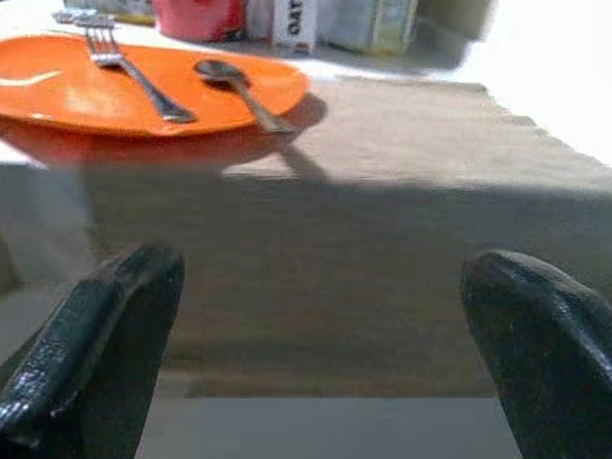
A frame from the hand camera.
Depth of the spot at pixel 596,186 from the viewer, in metres? Return JSON.
=> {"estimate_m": 0.305}
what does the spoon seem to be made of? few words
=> shiny metal
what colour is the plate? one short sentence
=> The plate is orange.
Looking at this photo, is the spot at pixel 407,327 farther from the camera than the spot at pixel 131,253? Return JSON.
=> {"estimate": true}
Is it more than 0.7 m from the camera to the plate at 124,79? Return JSON.
=> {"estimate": false}
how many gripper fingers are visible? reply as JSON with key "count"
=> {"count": 2}
